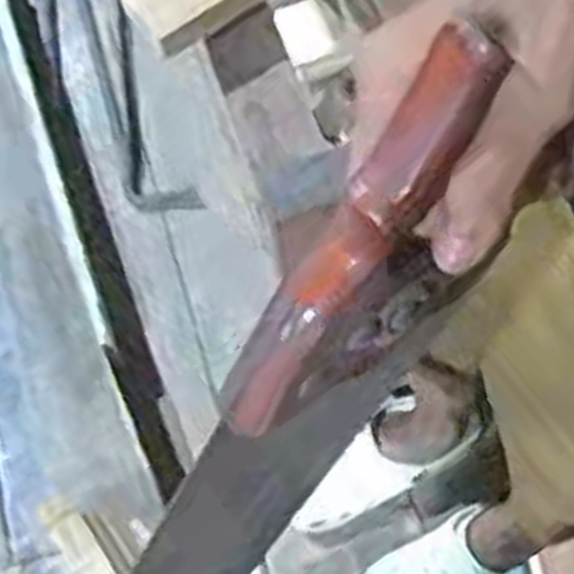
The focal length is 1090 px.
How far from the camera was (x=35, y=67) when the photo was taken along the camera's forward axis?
1698mm

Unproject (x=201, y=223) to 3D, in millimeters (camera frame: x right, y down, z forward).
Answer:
(-116, -87, 1491)

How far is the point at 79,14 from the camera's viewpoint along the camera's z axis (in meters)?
1.730

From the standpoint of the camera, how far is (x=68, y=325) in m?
1.475

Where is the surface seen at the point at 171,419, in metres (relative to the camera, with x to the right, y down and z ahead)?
(-0.144, 0.164, 1.375)

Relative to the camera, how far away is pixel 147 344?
56.74 inches

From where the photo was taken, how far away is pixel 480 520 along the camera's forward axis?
1246 mm

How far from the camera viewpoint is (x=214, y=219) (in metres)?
1.490

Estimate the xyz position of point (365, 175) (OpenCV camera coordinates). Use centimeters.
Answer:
(2.4, -3.4, 32.5)

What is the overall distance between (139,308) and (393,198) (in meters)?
1.137

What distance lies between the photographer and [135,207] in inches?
59.81

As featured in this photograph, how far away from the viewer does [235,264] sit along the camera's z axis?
1470 millimetres

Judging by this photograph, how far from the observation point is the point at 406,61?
0.318m
